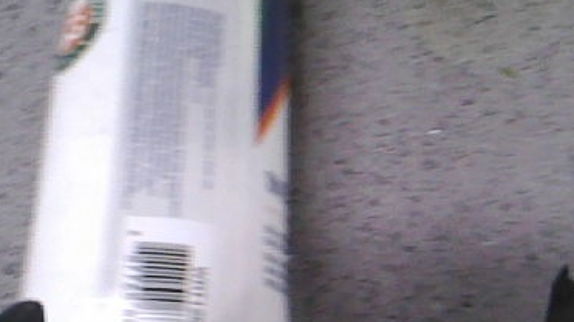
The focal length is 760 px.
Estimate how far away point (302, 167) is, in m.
0.26
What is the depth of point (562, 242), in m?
0.24
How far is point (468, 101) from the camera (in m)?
0.27
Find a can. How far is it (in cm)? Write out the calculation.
Position in the image: (169, 126)
Opposite edges: (49, 116), (289, 117)
Apparent size = √((289 - 49)² + (117 - 116)²) = 240 px
Actual size ≈ 6.7 cm
Depth = focal length × actual size / apparent size = 760 × 6.7 / 240 = 21.2 cm
